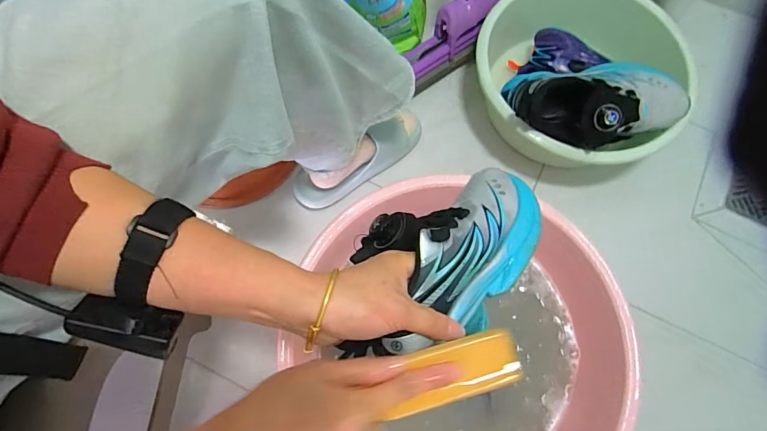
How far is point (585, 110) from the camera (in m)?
0.612
